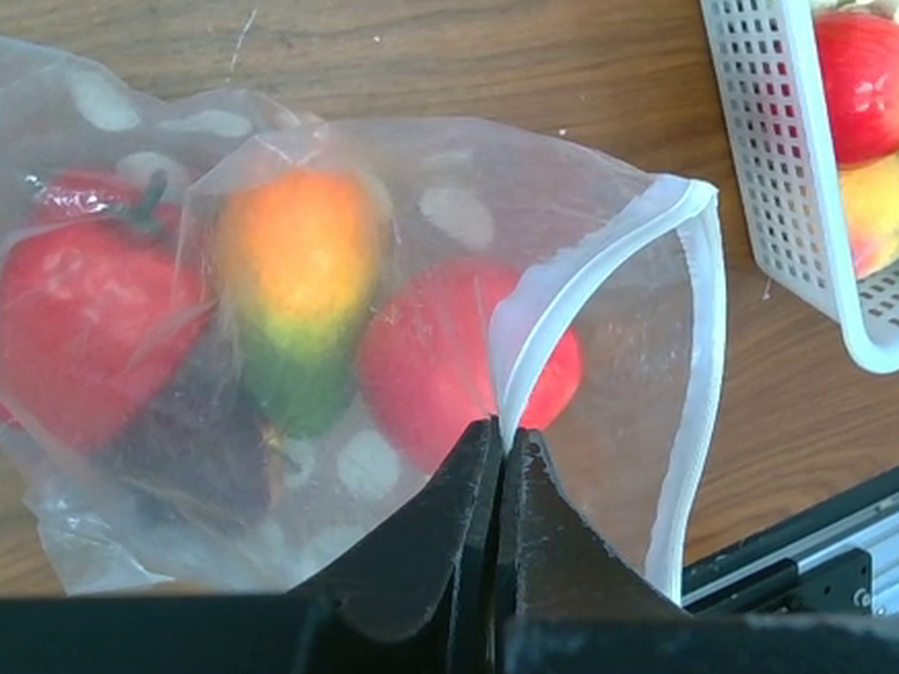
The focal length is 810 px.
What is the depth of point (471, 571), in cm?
8.3
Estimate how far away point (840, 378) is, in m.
0.567
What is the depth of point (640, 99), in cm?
43.5
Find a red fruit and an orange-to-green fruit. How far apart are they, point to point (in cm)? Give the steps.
Red fruit: at (875, 64), depth: about 37.6 cm
Orange-to-green fruit: at (302, 238), depth: about 26.3 cm
Difference in the image plane: about 25.1 cm
Depth difference = 37.6 - 26.3 = 11.3 cm
Total distance = sqrt(difference in the image plane^2 + depth difference^2) = sqrt(25.1^2 + 11.3^2) = 27.5 cm
